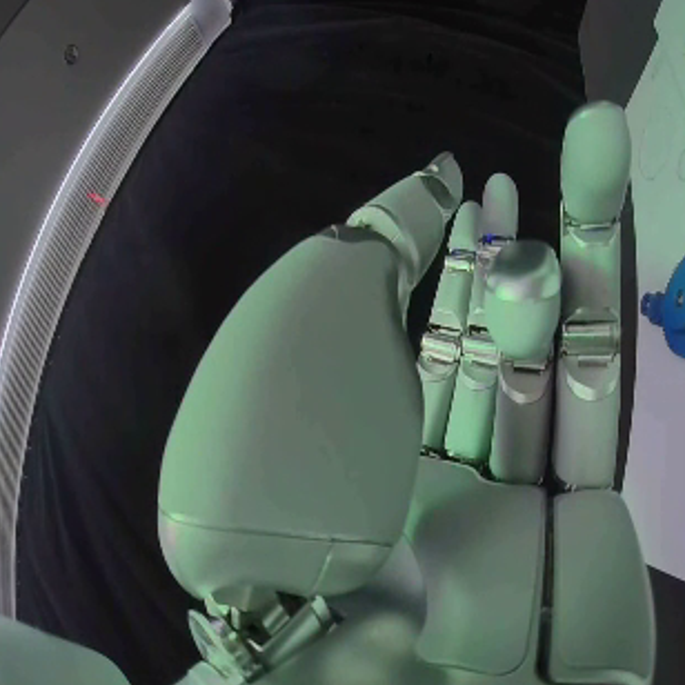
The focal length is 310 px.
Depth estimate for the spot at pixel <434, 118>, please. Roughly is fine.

29 in.

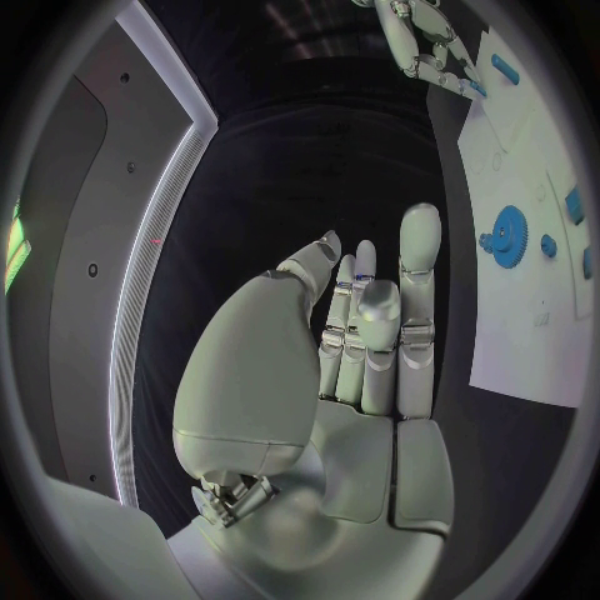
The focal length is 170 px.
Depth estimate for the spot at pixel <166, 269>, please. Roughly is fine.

38 in.

